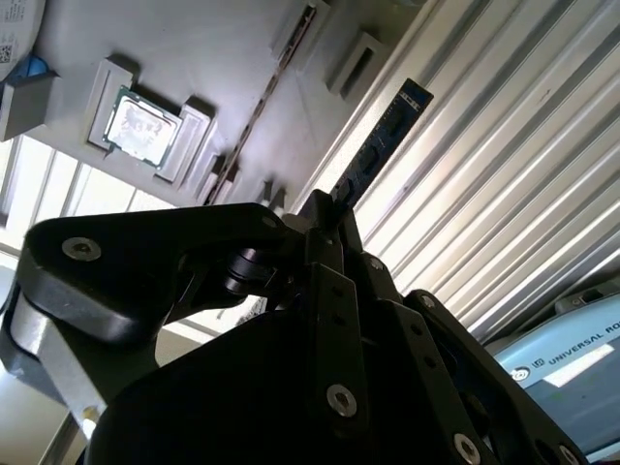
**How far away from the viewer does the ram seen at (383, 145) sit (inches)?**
5.0 in

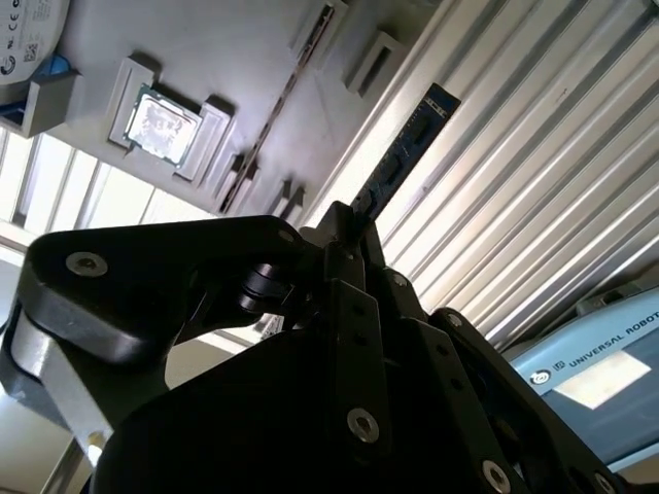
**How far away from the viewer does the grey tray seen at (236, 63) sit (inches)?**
9.3 in

